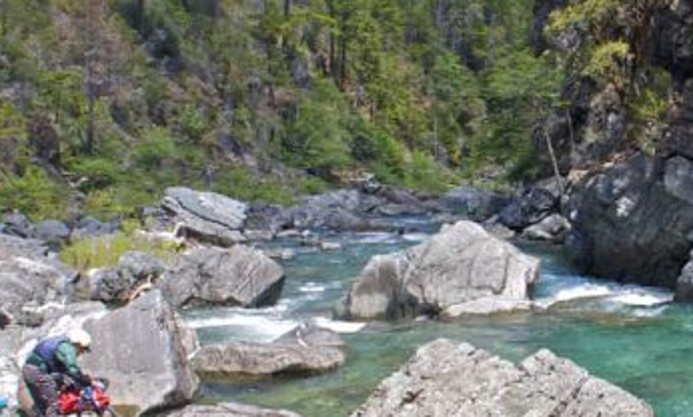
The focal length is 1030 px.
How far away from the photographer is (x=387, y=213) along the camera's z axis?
4529 cm

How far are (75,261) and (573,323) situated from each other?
12.2m

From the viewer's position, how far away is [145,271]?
23794 millimetres

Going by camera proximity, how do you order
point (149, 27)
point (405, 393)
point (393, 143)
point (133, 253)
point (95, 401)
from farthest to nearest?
1. point (393, 143)
2. point (149, 27)
3. point (133, 253)
4. point (95, 401)
5. point (405, 393)

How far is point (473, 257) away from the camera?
22.4 m

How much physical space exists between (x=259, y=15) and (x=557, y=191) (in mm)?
28244

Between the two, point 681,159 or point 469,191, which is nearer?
point 681,159

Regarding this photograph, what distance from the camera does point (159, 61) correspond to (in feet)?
168

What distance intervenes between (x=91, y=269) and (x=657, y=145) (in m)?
14.7

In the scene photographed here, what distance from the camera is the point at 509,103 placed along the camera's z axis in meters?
49.6

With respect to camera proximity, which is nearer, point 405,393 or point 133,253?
point 405,393

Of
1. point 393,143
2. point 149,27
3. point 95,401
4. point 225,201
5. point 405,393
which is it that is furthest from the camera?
point 393,143

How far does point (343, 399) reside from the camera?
1476cm

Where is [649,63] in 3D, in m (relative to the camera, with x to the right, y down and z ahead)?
(9.11, -4.37, 30.67)

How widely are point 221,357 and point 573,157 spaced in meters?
23.5

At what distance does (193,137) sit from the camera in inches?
1874

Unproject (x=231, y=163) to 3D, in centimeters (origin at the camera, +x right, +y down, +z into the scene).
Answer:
(-512, -198, 4798)

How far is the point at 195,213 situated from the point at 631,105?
563 inches

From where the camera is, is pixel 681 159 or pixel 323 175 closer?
pixel 681 159

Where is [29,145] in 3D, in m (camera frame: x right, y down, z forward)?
(-10.85, -2.09, 37.47)

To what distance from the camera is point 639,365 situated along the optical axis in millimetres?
16224

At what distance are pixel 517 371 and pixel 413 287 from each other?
34.7ft

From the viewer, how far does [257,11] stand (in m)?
62.4
